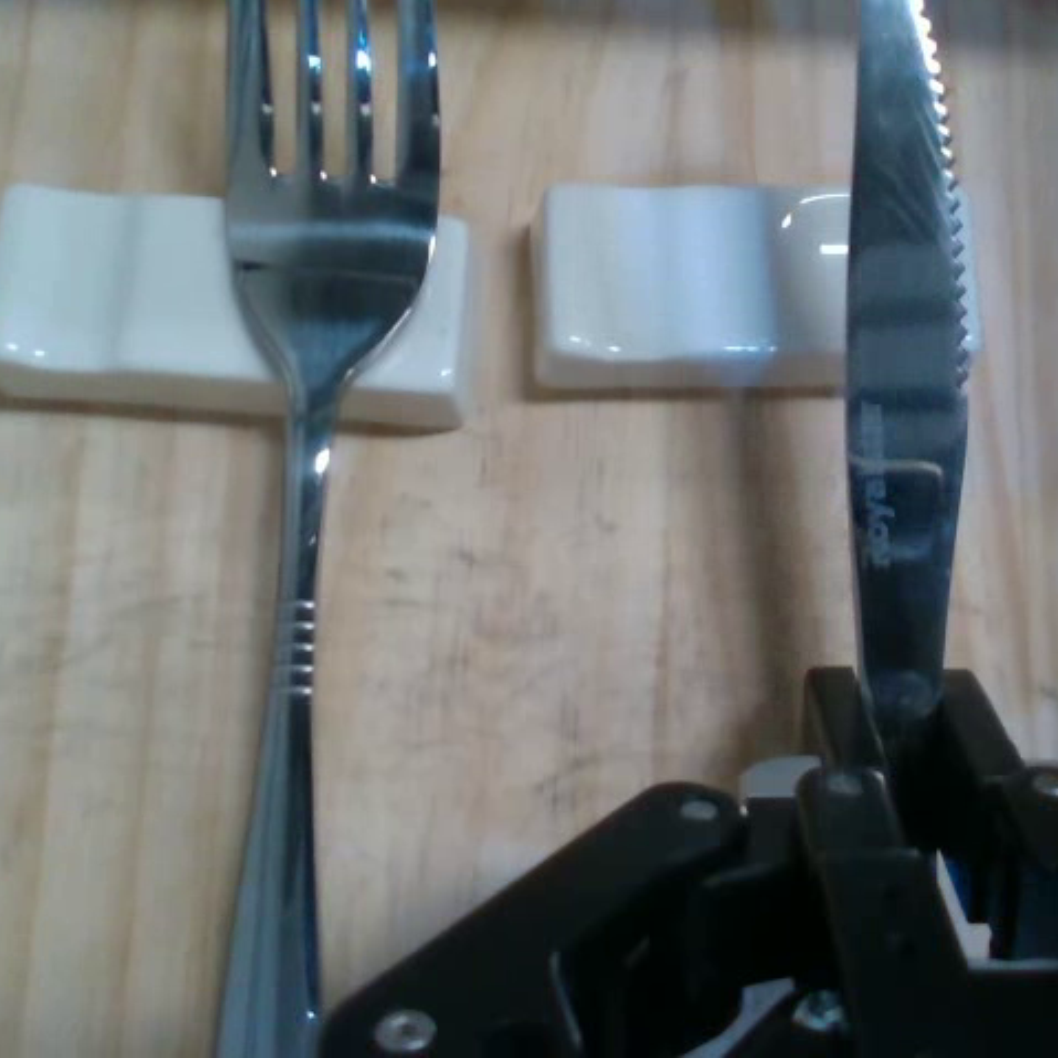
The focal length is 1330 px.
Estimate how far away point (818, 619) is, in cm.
23.0
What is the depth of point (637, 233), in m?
0.228
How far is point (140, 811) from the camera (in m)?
0.212
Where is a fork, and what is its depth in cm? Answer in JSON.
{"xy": [328, 252], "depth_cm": 21.4}
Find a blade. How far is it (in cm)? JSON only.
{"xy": [906, 363], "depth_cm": 17.1}
